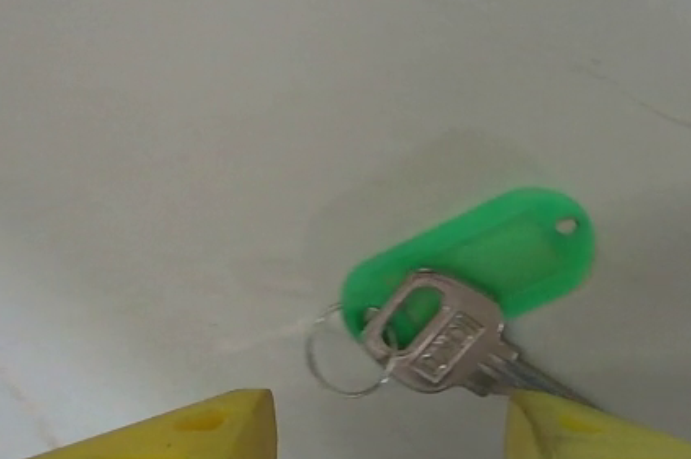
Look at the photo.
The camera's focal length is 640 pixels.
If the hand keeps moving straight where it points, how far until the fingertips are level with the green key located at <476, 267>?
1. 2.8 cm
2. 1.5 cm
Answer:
1
